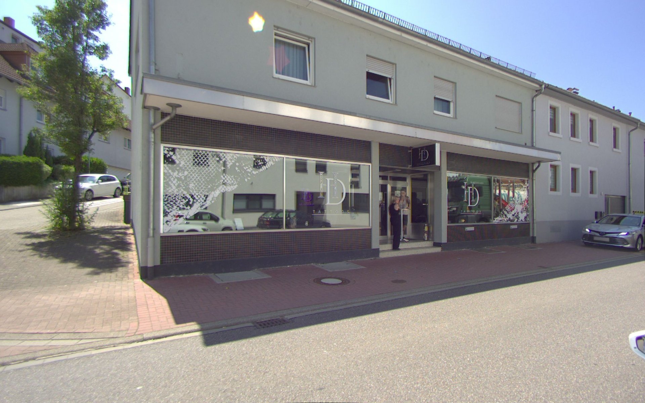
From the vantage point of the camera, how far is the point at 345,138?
9465 millimetres

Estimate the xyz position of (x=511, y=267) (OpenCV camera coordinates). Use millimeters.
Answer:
(4932, 1615, 8735)

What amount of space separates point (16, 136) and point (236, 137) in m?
21.4

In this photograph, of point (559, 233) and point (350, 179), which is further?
point (559, 233)

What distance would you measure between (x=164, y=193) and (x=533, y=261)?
10.2m

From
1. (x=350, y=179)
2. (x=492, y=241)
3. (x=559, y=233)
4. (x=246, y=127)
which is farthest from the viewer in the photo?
(x=559, y=233)

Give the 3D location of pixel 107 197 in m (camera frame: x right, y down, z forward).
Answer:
(-13.04, -0.38, 19.84)

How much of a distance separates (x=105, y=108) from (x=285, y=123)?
25.6ft

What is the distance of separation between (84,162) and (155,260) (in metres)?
20.1

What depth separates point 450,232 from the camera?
11.9 metres

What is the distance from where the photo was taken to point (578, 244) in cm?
1383

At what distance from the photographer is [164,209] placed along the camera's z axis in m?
6.94

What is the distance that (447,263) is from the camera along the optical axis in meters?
9.10

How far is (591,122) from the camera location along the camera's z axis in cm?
1829

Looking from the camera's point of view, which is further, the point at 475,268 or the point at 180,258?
the point at 475,268

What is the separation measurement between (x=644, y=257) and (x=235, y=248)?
12792mm

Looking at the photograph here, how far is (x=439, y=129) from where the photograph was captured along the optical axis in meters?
10.1

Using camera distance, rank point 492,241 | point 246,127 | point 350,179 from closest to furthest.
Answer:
point 246,127
point 350,179
point 492,241

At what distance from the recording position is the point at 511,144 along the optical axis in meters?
12.0

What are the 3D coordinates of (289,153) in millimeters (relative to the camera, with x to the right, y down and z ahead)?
(-895, -1240, 8441)

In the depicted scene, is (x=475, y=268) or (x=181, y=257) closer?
(x=181, y=257)

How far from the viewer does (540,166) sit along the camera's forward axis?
1519cm

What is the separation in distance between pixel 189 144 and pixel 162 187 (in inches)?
41.4
